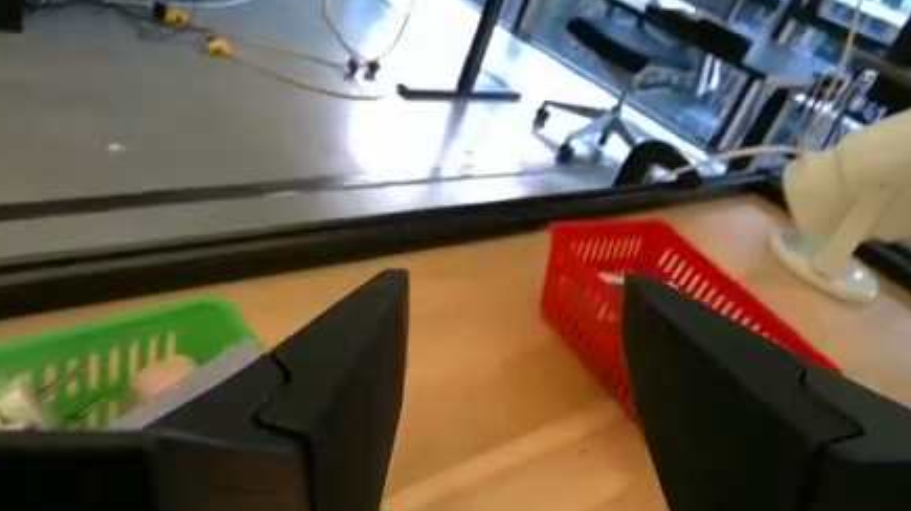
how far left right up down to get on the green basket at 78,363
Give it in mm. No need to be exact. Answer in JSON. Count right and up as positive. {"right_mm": -140, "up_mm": -84}
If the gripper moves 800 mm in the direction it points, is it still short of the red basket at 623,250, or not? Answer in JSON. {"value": false}
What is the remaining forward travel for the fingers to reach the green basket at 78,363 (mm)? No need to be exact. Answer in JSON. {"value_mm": 102}
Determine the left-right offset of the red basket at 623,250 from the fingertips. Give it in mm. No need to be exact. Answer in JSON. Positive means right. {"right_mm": 106}
